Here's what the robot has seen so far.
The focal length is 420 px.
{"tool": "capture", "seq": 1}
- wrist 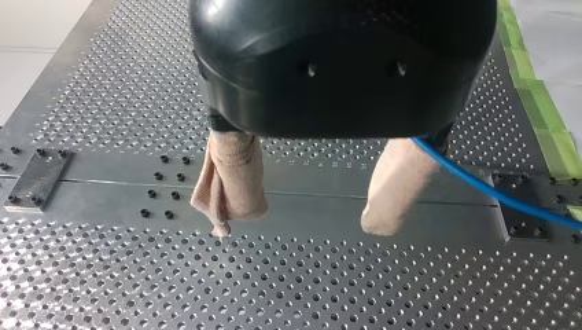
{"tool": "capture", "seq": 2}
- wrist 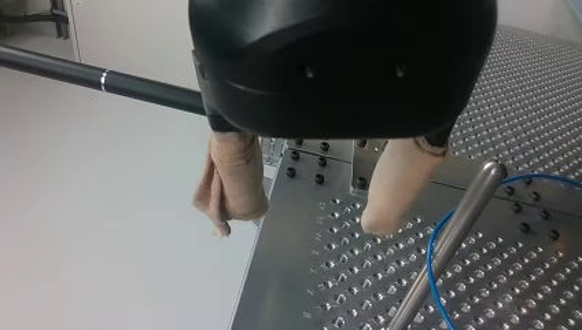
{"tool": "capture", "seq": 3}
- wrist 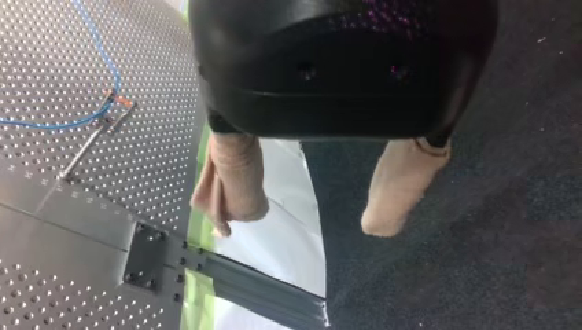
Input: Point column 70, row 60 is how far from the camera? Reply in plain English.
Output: Around 70 centimetres.
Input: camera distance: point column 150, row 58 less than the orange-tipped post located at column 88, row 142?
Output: nope
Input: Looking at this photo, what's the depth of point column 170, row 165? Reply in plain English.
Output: 73 centimetres, roughly.
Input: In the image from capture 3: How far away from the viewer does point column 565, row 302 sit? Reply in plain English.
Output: Looks like 55 centimetres.
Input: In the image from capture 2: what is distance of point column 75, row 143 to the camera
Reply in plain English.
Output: Depth: 153 centimetres.
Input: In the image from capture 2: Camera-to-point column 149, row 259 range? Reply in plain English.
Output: Roughly 121 centimetres from the viewpoint.
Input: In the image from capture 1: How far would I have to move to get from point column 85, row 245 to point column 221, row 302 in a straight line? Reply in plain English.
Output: Approximately 18 centimetres.
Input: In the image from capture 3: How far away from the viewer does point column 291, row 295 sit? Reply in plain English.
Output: 77 centimetres.
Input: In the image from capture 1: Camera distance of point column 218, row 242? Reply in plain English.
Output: Around 50 centimetres.
